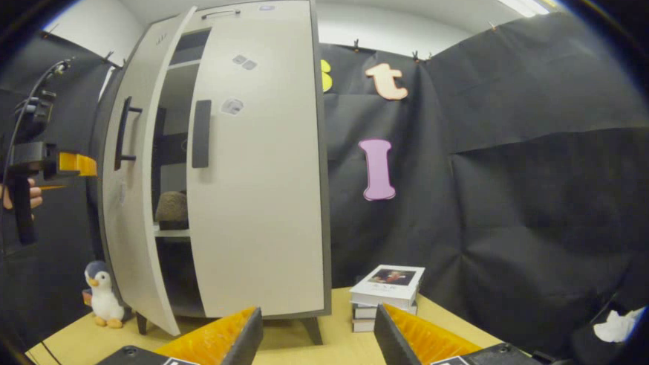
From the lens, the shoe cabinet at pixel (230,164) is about 398 mm away.
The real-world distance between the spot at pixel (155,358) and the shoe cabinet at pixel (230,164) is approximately 380 mm.
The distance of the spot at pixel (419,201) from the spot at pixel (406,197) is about 73 mm.
